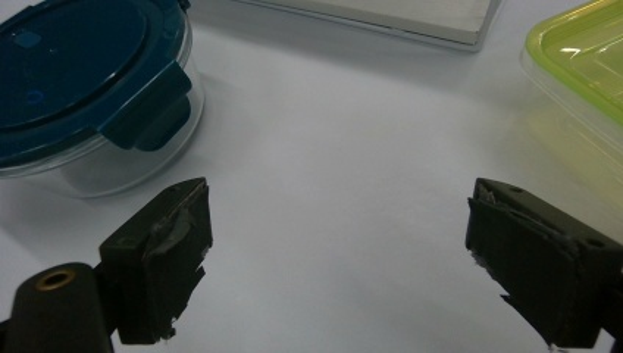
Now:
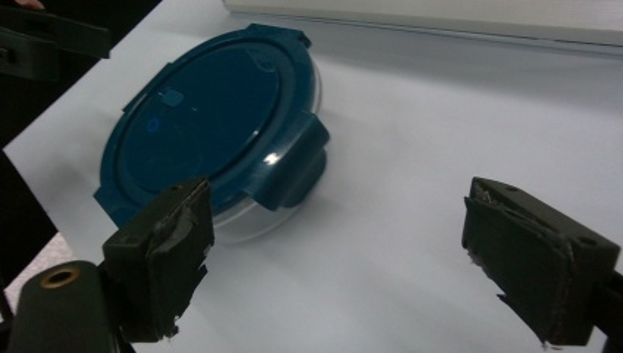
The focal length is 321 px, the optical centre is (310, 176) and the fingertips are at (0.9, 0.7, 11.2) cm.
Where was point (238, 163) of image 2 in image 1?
[90, 101]
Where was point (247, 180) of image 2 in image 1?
[97, 116]
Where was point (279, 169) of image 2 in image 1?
[131, 107]
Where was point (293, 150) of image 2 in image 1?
[147, 90]
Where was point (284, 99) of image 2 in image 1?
[148, 47]
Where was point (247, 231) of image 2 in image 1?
[107, 185]
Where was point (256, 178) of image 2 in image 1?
[106, 114]
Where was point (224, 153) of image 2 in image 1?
[76, 92]
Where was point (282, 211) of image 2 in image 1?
[141, 156]
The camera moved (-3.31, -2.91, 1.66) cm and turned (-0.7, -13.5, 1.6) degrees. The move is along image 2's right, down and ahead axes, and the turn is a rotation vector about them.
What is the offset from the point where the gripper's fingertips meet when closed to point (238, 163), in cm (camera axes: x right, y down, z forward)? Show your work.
Match in image 1: (90, 101)
Lens distortion: small
Without the rotation = (90, 101) rotated by (0.7, 13.5, -1.6) degrees = (185, 110)
Parallax in x = 185 - 238 = -53 px
Pixels from centre = 185 - 310 = -125 px
Depth = (focal length * move right - pixels from centre * move ahead) / parallax = (321 * (-3.31) - (-125) * 1.66) / (-53) = (-1062.51 - (-207.5)) / (-53) = -855.01 / (-53) = 16.1 cm
Right of the camera = (x - centre x) * depth / focal length = (238 - 310) * 16.1 / 321 = -3.6 cm
Down from the camera = (y - centre y) * depth / focal length = (163 - 176) * 16.1 / 321 = -0.7 cm
From the fingertips = (right, down, depth) - fingertips = (-3.6, -0.7, 16.1) - (0.9, 0.7, 11.2) = (-4.5, -1.4, 4.9) cm
Would closing now pinch that exact spot? no
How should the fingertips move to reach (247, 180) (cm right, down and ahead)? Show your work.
Match in image 1: (97, 116)
Lens distortion: small
Without the rotation = (97, 116) rotated by (0.7, 13.5, -1.6) degrees = (191, 123)
Parallax in y = 123 - 180 = -57 px
Pixels from centre = 123 - 176 = -53 px
Depth = (focal length * move down - pixels from centre * move ahead) / parallax = (321 * (-2.91) - (-53) * 1.66) / (-57) = (-934.11 - (-87.98)) / (-57) = -846.13 / (-57) = 14.8 cm
Right of the camera = (x - centre x) * depth / focal length = (247 - 310) * 14.8 / 321 = -2.9 cm
Down from the camera = (y - centre y) * depth / focal length = (180 - 176) * 14.8 / 321 = 0.2 cm
From the fingertips = (right, down, depth) - fingertips = (-2.9, 0.2, 14.8) - (0.9, 0.7, 11.2) = (-3.8, -0.5, 3.6) cm
Would closing now pinch that exact spot? no
